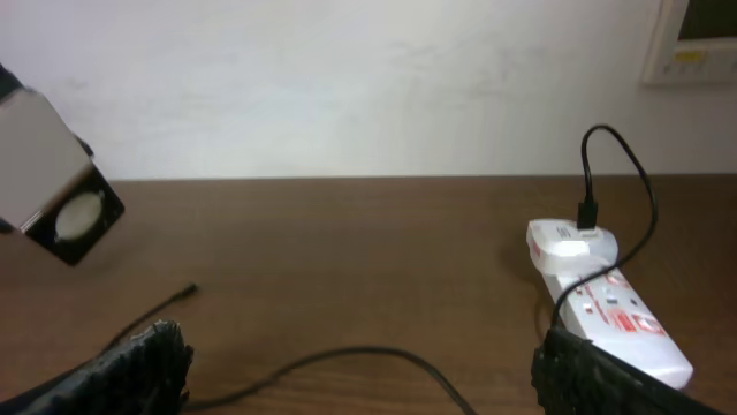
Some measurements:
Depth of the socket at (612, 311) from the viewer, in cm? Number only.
29.9
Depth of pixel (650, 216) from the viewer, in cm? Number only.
47.4
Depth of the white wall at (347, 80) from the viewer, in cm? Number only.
56.5
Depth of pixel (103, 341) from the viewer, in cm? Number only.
33.9
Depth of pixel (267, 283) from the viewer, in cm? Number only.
40.1
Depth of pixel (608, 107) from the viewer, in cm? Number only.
54.5
